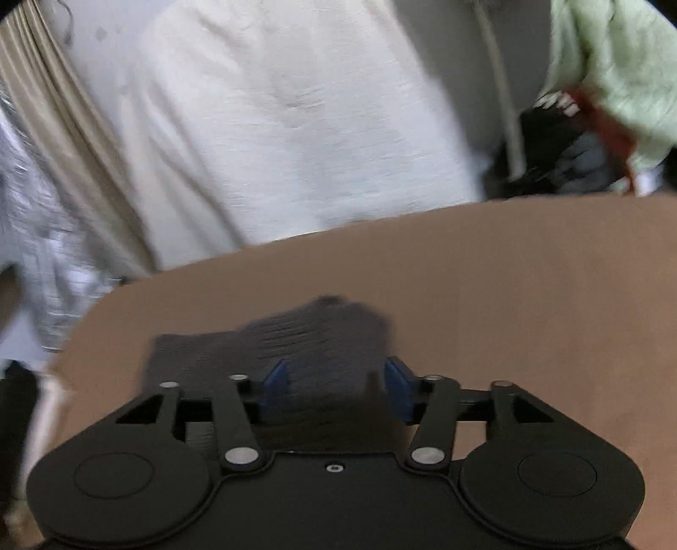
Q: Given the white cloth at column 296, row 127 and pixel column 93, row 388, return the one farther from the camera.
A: The white cloth at column 296, row 127 is further away.
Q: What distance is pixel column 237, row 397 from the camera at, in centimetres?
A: Estimated at 8.5 cm.
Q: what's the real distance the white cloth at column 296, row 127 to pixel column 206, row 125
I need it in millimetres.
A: Estimated: 216 mm.
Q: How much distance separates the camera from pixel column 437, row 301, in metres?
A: Its depth is about 0.273 m.
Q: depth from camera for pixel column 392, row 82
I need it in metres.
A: Depth: 0.505 m.
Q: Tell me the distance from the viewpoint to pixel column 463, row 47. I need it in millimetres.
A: Approximately 527 mm.
